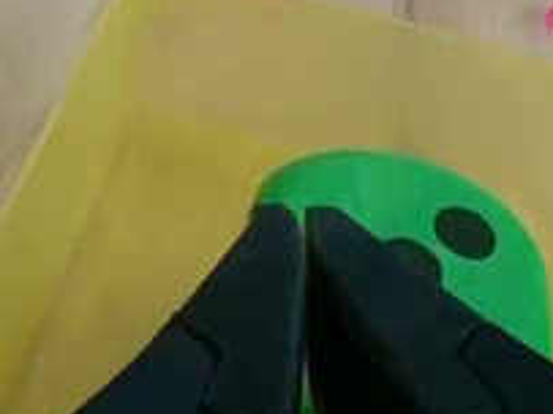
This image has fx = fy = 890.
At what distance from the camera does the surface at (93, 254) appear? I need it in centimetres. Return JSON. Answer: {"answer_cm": 31}
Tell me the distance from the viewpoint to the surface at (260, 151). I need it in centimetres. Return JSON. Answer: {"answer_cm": 36}
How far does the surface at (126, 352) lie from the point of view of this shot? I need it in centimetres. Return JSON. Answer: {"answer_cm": 29}
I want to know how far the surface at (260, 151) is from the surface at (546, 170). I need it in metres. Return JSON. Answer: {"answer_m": 0.11}
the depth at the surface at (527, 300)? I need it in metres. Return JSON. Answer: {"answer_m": 0.23}
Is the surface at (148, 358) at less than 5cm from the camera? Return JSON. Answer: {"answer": false}
